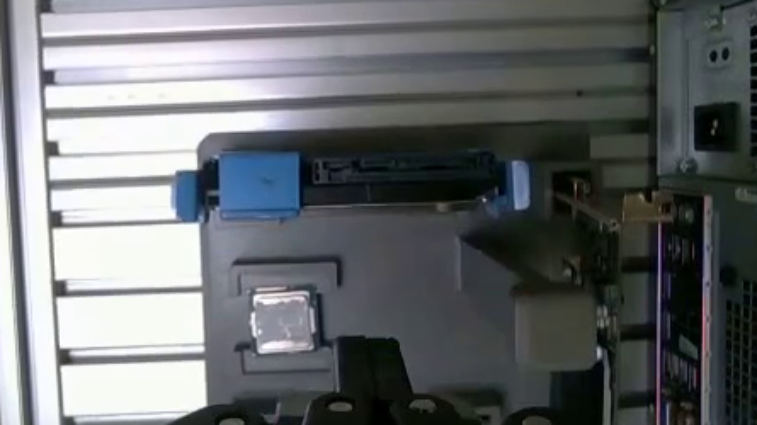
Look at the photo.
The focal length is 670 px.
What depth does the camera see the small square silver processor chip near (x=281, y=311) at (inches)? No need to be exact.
14

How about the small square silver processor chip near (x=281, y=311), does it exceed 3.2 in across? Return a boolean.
False

